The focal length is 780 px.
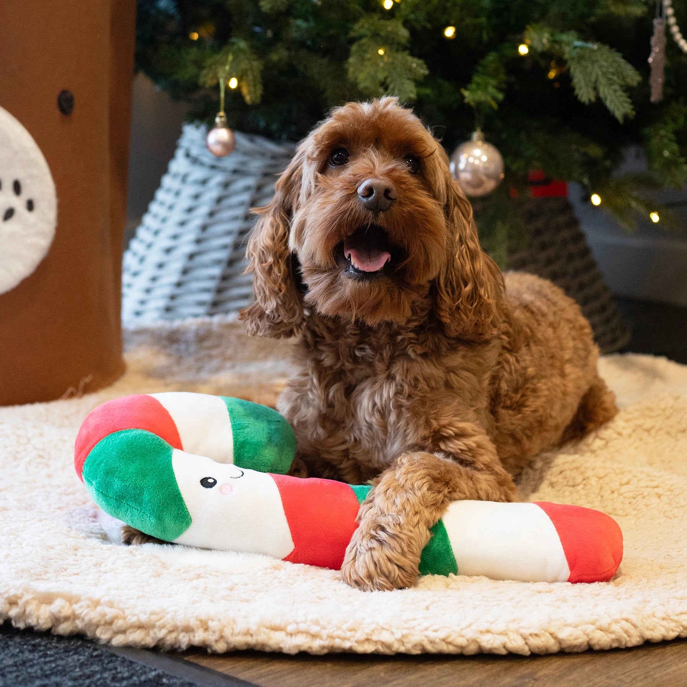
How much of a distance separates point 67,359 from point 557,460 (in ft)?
4.80

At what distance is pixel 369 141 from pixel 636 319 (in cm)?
286

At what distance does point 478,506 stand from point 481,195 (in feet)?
4.35

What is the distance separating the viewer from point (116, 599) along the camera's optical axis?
1192mm

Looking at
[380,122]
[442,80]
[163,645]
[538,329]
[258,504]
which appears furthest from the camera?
[442,80]

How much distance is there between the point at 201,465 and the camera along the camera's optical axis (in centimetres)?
142

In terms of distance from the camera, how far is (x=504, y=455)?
1911mm

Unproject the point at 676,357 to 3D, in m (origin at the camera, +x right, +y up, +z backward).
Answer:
(1.44, -0.06, -3.36)

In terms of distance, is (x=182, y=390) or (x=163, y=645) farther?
(x=182, y=390)

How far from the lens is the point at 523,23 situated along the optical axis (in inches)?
97.7

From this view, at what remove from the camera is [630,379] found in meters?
2.86

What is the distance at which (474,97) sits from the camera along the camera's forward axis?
2.22 meters

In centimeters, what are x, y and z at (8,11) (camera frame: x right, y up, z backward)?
(-86, 85, -200)

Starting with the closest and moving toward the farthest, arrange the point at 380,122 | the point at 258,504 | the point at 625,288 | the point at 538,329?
the point at 258,504 → the point at 380,122 → the point at 538,329 → the point at 625,288

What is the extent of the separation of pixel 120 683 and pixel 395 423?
78 cm

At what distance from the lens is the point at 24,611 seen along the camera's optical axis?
46.3 inches

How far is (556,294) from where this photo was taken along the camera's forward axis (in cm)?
234

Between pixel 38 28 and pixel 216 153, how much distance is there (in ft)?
2.10

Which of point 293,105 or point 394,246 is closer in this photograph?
point 394,246

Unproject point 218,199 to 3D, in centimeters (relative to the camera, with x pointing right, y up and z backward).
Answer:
(-48, 55, -300)

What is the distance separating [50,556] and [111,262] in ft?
4.56

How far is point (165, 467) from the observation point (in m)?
1.38

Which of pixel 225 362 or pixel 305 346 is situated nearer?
pixel 305 346
